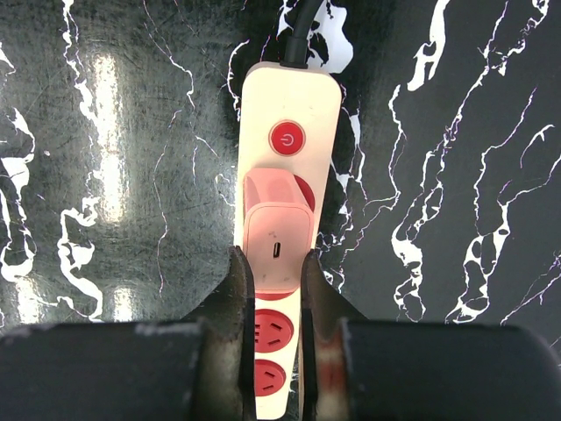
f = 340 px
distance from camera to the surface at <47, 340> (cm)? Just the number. 3.3
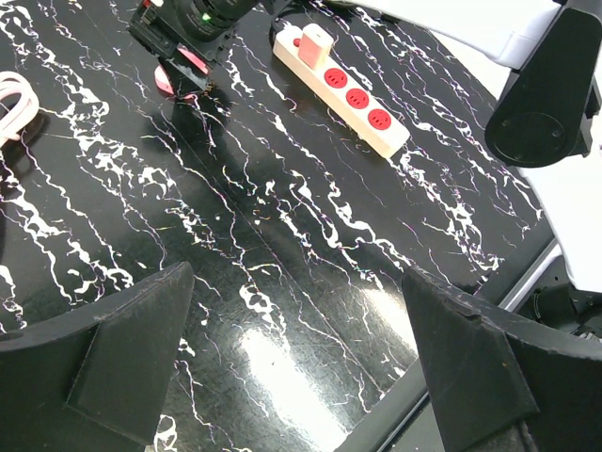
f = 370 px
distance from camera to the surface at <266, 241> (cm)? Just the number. 45.6
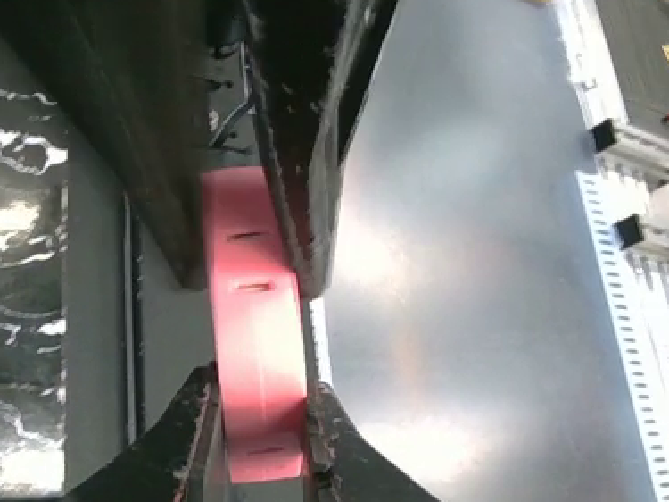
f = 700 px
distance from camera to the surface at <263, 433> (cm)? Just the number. 12.9
